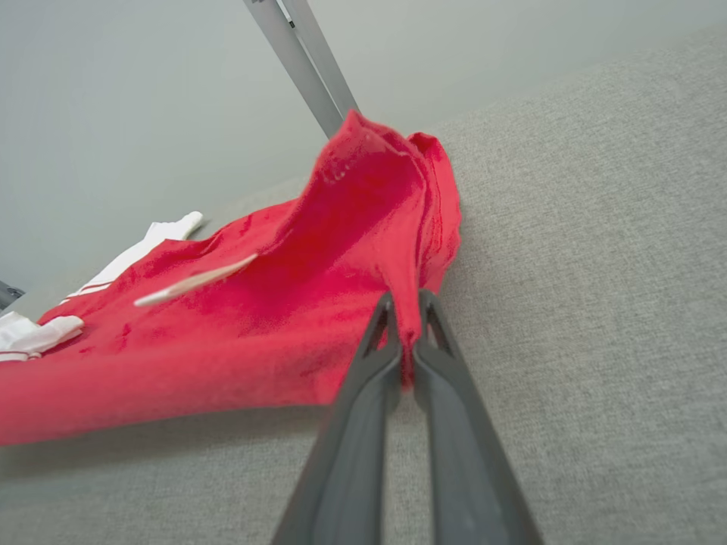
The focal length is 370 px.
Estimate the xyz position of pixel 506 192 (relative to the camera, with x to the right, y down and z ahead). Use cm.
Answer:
(8.9, -5.0, 22.4)

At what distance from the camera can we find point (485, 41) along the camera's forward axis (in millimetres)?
512

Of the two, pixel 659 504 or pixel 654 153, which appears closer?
pixel 659 504

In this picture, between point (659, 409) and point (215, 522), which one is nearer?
point (659, 409)

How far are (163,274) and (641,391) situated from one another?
33.6 centimetres

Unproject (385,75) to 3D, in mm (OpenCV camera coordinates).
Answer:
(33, -301, 560)

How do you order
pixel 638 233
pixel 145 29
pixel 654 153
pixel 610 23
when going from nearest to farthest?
pixel 638 233 < pixel 654 153 < pixel 610 23 < pixel 145 29

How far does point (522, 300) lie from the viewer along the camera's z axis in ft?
0.574

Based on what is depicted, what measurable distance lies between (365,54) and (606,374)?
0.547m

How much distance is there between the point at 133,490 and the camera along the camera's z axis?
21.0cm

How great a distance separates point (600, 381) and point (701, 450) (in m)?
0.038

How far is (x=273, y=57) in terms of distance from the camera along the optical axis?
562mm

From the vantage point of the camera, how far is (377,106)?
59.9cm

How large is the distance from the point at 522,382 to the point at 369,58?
536 mm

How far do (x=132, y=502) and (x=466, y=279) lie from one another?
21.7 cm

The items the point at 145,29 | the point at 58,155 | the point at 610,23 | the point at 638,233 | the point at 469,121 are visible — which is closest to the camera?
the point at 638,233

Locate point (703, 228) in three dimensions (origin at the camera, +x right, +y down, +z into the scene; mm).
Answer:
(158, -21, 157)

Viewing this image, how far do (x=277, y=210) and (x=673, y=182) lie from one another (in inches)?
10.91

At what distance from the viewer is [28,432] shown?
224mm

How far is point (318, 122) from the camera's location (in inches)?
25.08

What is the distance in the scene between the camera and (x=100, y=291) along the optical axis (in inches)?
13.78

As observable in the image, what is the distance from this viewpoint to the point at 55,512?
0.747 feet

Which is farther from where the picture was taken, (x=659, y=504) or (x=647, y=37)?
(x=647, y=37)
